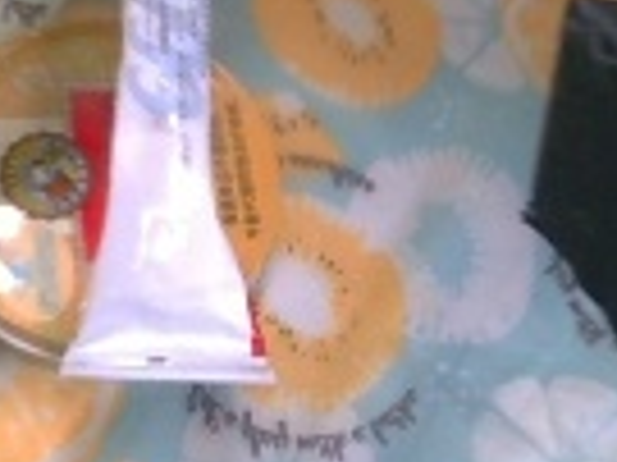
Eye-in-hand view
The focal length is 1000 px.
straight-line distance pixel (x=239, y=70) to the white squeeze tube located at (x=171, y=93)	5.8 centimetres.
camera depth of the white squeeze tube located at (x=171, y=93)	17.6 centimetres.
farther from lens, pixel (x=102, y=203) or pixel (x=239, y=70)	Pixel (x=239, y=70).
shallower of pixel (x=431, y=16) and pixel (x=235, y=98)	Pixel (x=235, y=98).
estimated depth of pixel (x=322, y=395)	21.0 centimetres.
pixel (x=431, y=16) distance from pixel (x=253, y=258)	9.6 centimetres.
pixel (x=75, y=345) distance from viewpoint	16.5 centimetres.
